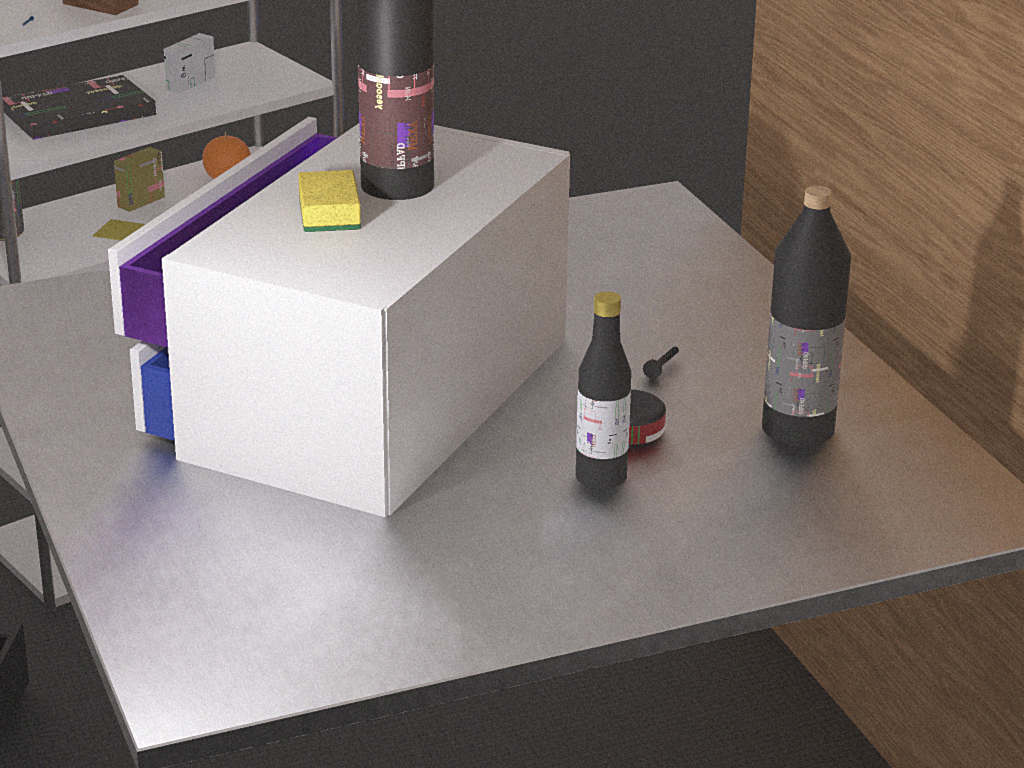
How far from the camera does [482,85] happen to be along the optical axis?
18.515 feet

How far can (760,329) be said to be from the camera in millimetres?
2910

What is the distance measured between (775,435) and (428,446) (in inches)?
16.65

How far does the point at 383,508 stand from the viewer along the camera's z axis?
2493 mm

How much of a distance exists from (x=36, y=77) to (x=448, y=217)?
3328 mm

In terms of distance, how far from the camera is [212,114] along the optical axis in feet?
11.234

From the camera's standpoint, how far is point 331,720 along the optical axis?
2.202 m

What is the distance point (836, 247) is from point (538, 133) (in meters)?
2.880

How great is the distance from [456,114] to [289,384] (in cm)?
307.0

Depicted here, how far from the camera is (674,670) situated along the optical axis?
3469mm

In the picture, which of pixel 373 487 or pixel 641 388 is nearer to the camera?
pixel 373 487

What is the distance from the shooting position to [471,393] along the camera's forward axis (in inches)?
103.75

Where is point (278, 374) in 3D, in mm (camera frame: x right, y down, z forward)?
(-260, -11, 2475)

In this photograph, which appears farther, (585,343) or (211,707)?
(585,343)

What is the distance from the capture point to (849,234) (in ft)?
10.205

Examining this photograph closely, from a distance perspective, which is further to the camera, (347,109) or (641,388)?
(347,109)

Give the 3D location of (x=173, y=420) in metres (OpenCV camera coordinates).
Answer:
(-0.396, 0.043, 2.604)
